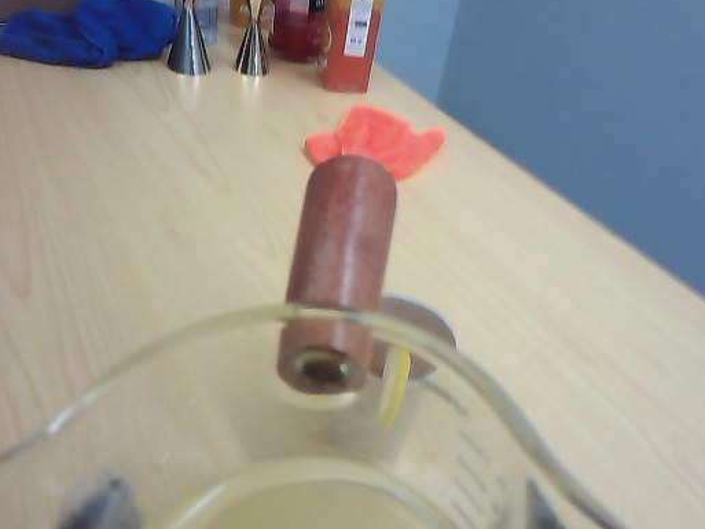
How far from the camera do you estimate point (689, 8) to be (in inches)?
62.72

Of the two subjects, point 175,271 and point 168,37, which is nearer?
point 175,271

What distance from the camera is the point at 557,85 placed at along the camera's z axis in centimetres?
203.5

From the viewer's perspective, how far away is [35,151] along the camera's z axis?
0.65 m

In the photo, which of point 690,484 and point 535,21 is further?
point 535,21

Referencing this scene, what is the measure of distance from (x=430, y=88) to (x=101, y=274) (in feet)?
7.45

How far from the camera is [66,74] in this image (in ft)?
2.67

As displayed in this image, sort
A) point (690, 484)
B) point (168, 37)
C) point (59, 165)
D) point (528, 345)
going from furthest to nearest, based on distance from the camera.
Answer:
point (168, 37)
point (59, 165)
point (528, 345)
point (690, 484)

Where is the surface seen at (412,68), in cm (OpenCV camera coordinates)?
(24.4, -79.5, 249.2)

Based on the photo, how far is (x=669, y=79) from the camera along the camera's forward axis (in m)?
1.68

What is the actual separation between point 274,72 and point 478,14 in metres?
1.65

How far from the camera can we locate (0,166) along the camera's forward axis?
24.58 inches

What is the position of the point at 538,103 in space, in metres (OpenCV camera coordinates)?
(0.643, -0.557, 2.124)

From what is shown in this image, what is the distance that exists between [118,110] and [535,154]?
1702mm

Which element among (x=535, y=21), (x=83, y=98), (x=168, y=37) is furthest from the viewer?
(x=535, y=21)

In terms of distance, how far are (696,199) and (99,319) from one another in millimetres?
1649

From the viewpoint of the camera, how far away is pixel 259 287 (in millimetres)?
537

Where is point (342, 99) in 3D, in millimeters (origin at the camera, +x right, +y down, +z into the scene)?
(-14, -236, 888)

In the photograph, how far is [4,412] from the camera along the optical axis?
40.9 cm

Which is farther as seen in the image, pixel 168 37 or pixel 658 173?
pixel 658 173

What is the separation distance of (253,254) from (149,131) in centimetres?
25.4

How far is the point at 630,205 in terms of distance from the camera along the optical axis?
1.86 meters

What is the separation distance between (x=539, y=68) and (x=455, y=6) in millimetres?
524
